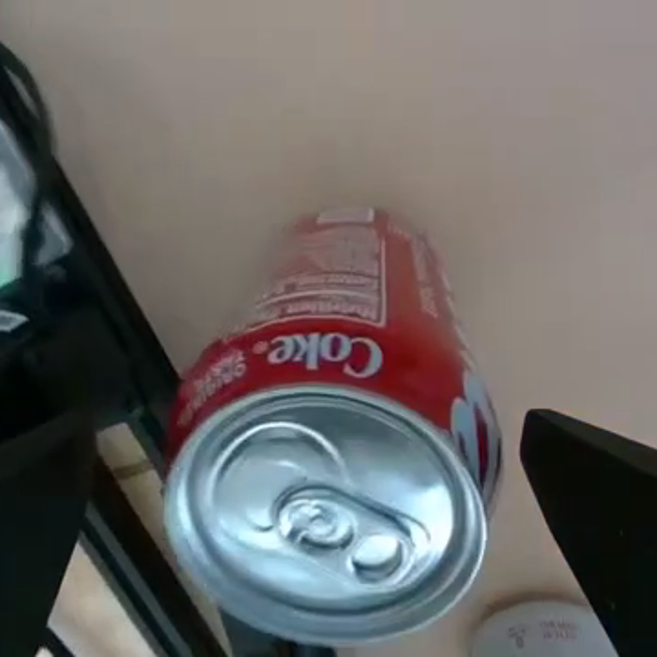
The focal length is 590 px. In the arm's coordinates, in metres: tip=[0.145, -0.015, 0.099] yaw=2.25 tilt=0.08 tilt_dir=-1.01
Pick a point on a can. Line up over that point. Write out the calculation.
Can: at (336, 438)
Going straight down, the gripper lands at: (309, 437)
Error right in the image ≈ 0.004 m
Error up in the image ≈ 0.003 m
Image right, in the arm's axes = (cos(yaw), sin(yaw)) = (cos(2.25), sin(2.25)) = (-0.628, 0.778)
Image up, in the arm's axes = (-sin(yaw), cos(yaw)) = (-0.778, -0.628)
Move = error right × image right + error up × image up = 0.004 × (-0.628, 0.778) + 0.003 × (-0.778, -0.628) = (-0.005, 0.001) m
New position = tip + move = (0.145, -0.015) + (-0.005, 0.001) = (0.140, -0.014) m
Length of the move = √((-0.005)² + 0.001²) = 0.005 m
Already lined up (within 0.02 m)? 0.005 < 0.02, so yes
